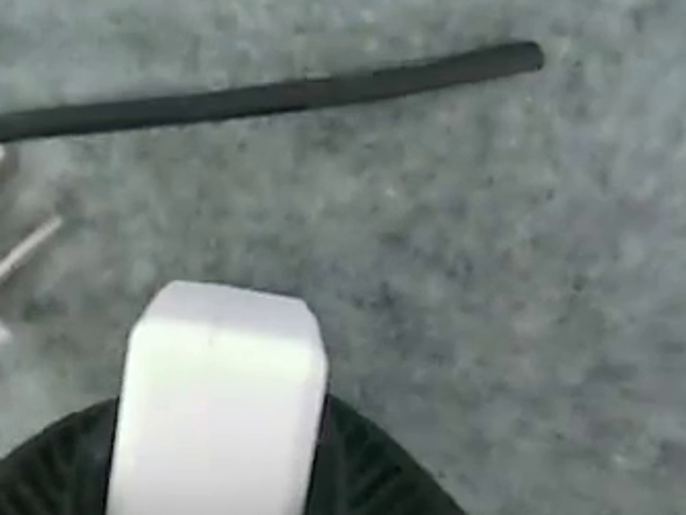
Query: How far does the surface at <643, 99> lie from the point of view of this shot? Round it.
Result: 0.12 m
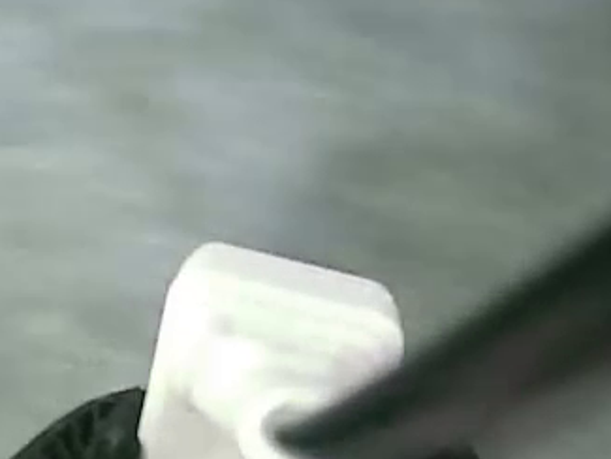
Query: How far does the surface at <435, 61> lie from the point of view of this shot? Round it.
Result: 0.15 m
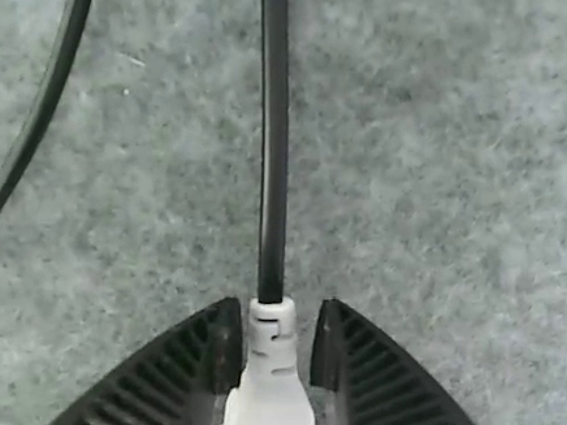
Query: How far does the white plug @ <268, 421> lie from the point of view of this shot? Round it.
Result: 0.12 m
